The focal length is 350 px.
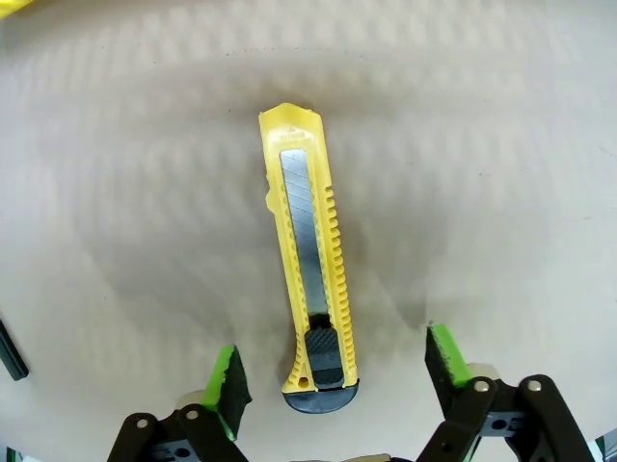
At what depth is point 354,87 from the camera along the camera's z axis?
11.9 cm

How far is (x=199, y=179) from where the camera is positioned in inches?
5.16

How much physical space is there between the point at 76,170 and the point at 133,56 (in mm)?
56

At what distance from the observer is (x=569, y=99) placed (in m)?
0.117

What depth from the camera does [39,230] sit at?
0.138 metres

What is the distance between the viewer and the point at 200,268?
14.4 centimetres

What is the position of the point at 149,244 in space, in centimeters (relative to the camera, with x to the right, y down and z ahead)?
(-6.9, 0.4, 14.0)

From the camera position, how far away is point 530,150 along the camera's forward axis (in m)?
0.125

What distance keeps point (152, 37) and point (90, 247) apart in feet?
0.320

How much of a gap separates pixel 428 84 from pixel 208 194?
9.5 centimetres

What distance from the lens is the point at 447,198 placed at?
0.437ft

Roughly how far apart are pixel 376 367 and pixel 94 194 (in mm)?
154

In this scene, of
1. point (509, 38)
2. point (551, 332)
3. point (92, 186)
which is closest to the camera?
point (509, 38)

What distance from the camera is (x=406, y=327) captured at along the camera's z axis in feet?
0.502

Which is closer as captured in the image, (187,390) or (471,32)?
(471,32)

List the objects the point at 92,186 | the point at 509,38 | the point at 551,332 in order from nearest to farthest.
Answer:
the point at 509,38
the point at 92,186
the point at 551,332

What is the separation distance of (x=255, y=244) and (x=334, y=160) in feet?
0.151

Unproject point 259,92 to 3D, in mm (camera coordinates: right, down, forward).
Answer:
(-18, -52, 120)

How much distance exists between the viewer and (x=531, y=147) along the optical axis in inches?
4.92

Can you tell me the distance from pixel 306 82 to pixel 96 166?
0.308 ft

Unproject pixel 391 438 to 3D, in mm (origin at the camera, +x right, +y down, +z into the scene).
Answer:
(50, 122, 181)

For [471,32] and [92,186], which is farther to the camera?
[92,186]
